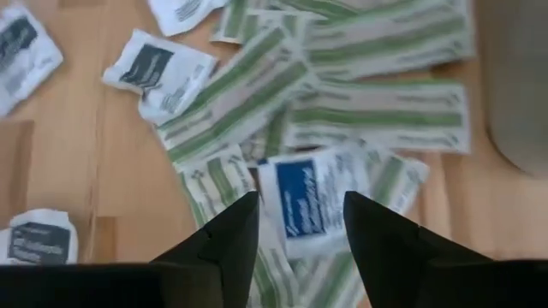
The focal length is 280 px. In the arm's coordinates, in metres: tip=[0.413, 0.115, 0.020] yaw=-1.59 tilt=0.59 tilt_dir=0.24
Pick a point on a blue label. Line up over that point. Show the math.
Blue label: pixel (310, 205)
Going straight down, the gripper lands at: (310, 203)
Error right in the image ≈ 0.000 m
Error up in the image ≈ -0.001 m
Image right, in the arm's axes = (cos(yaw), sin(yaw)) = (cos(-1.59), sin(-1.59)) = (-0.019, -1.000)
Image up, in the arm's axes = (-sin(yaw), cos(yaw)) = (1.000, -0.019)
Move = error right · image right + error up · image up = 0.000 · (-0.019, -1.000) + (-0.001) · (1.000, -0.019) = (-0.001, 0.000) m
Target = tip + move = (0.413, 0.115) + (-0.001, 0.000) = (0.412, 0.115) m
Length of the move = √((-0.001)² + 0.000²) = 0.001 m
Lined up already (within 0.02 m)? 0.001 < 0.02, so yes
